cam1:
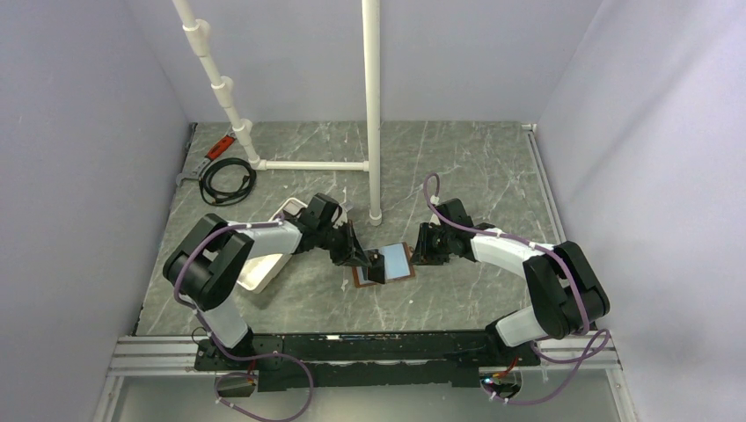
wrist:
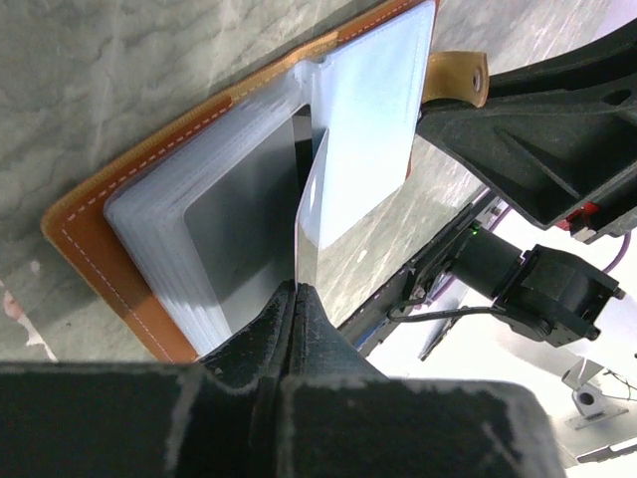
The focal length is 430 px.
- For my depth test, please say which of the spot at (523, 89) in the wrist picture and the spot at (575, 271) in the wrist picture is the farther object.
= spot at (575, 271) in the wrist picture
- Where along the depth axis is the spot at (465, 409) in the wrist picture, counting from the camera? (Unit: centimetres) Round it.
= 3
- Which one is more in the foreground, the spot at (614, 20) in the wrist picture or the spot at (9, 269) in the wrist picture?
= spot at (9, 269) in the wrist picture
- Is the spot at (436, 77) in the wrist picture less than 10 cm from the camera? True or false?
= false
